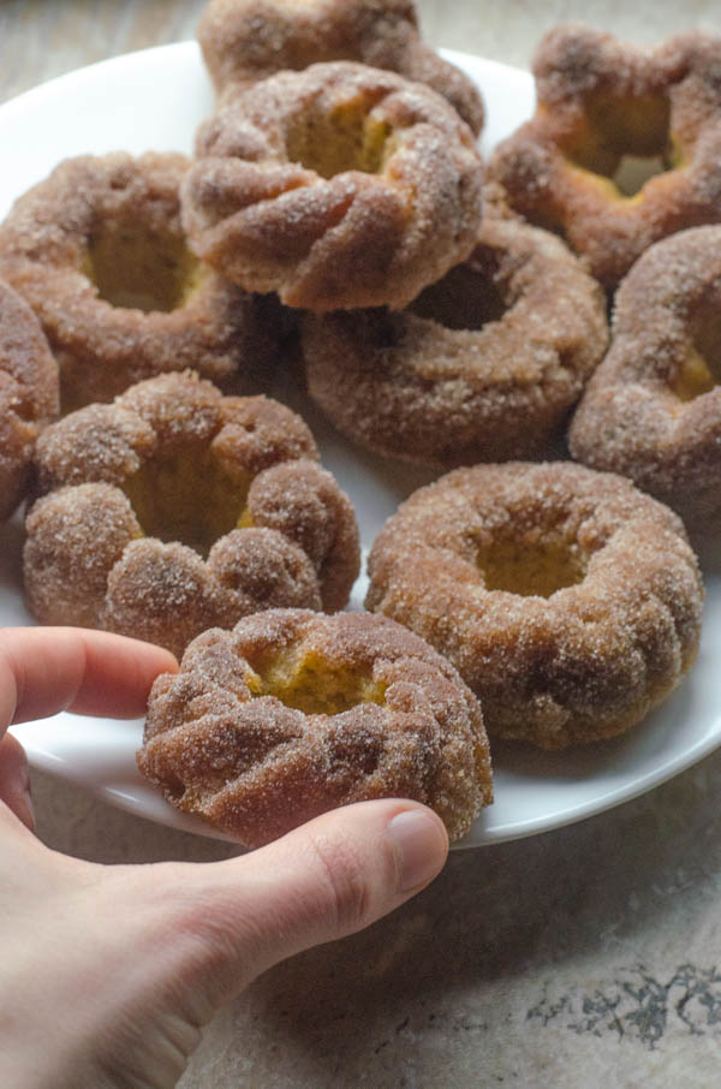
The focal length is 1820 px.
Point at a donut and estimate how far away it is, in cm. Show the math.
Position in the image: (313, 725)
Edge pixels: (147, 722), (483, 730)
Size in pixels = √((483 - 147)² + (730 - 722)²) = 336 px
Actual size ≈ 7.0 cm
Distance from the camera = focal length · actual size / size in pixels = 1820 · 7.0 / 336 = 37.9 cm
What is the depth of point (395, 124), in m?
0.473
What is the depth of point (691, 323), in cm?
47.3
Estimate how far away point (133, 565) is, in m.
0.414
